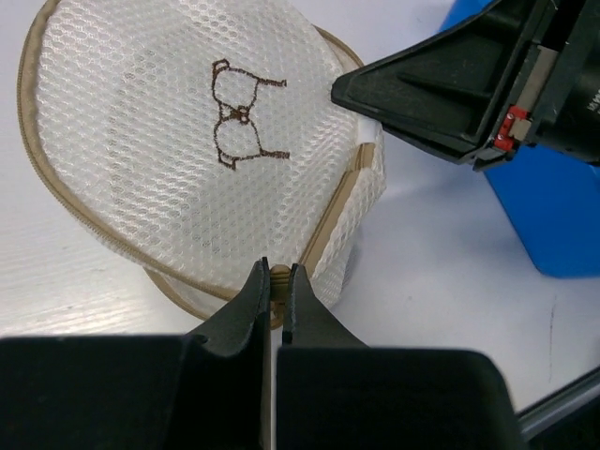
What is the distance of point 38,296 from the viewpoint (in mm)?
277

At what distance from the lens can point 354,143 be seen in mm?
200

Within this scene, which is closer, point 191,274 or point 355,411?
point 355,411

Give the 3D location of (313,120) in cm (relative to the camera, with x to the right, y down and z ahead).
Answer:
(0.8, -5.6, 19.4)

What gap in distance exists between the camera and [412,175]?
421 millimetres

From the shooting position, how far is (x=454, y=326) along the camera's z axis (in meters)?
0.37

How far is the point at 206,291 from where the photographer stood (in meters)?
0.16

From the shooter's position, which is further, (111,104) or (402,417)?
(111,104)

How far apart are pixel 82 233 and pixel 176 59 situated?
202mm

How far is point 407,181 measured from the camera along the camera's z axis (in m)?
0.42

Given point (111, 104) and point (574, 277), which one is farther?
point (574, 277)

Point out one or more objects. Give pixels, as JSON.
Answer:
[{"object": "translucent cream-white mesh laundry bag", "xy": [140, 178]}]

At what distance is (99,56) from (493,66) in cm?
18.3

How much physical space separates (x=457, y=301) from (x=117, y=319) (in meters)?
0.32

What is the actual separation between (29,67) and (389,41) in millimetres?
456

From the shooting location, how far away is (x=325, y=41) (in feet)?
0.66

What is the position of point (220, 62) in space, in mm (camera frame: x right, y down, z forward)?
(-37, -78, 173)

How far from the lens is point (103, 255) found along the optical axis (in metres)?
0.30
